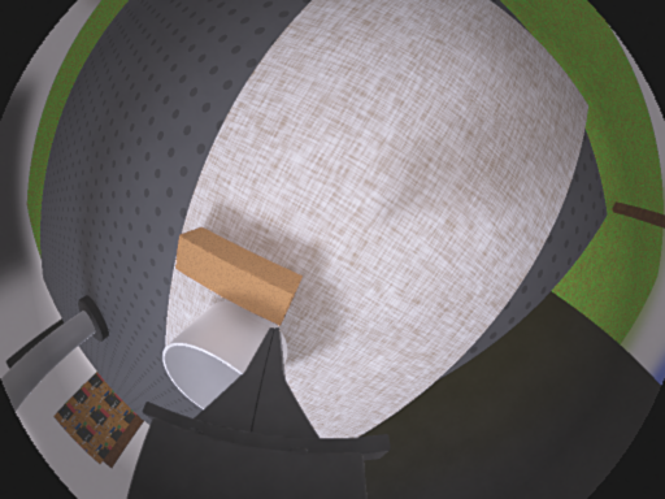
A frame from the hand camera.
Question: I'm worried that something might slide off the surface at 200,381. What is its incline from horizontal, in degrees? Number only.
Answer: 88

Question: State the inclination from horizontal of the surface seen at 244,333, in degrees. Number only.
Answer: 88

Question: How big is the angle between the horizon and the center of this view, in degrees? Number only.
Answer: 73

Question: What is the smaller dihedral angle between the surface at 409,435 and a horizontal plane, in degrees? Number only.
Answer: 90

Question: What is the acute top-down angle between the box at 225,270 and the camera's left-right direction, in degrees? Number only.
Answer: 24

